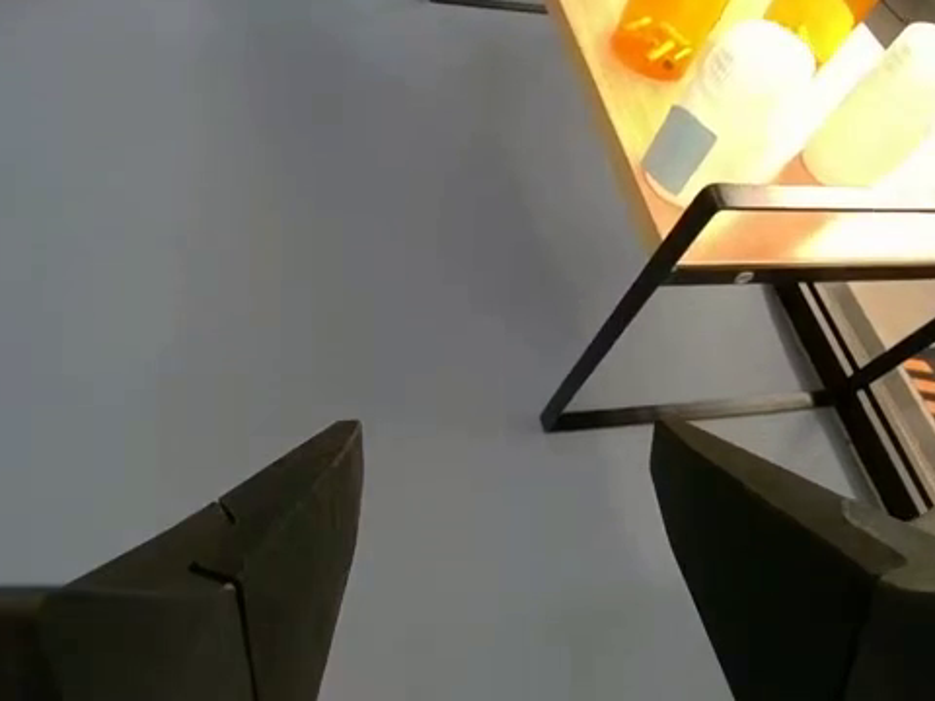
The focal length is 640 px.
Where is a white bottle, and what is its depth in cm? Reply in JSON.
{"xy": [928, 69], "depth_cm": 22.9}
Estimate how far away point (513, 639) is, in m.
0.287
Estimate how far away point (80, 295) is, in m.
0.328
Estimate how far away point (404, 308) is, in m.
0.365
